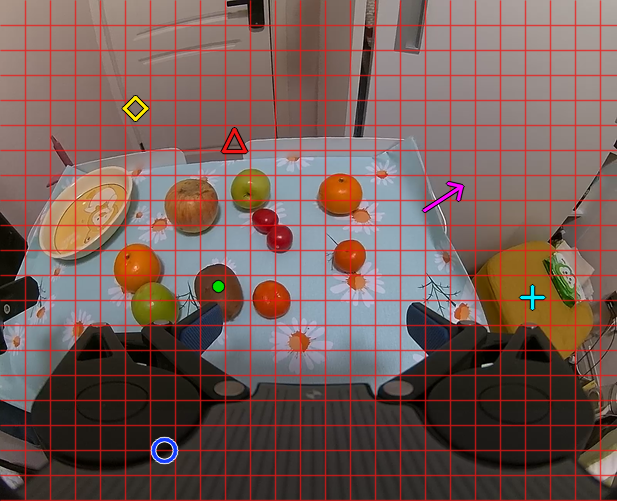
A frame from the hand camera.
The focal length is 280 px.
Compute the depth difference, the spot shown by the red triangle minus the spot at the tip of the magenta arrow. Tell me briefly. The gap is 0.749 metres.
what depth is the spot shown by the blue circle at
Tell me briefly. I'd estimate 0.035 metres.
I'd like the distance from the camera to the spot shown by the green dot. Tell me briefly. It's roughly 0.280 metres from the lens.
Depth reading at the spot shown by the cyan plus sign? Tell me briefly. Close to 0.650 metres.
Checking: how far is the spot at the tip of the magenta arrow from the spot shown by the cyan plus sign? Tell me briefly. Straight line: 0.411 metres.
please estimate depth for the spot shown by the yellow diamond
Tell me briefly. 1.151 metres or so.
